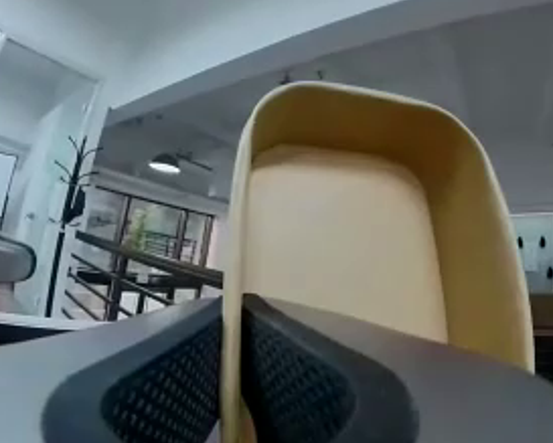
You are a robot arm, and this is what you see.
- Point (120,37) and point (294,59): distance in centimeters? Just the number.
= 180
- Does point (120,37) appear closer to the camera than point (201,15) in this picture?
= No.
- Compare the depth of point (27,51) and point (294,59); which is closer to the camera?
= point (294,59)
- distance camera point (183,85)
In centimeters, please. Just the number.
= 167
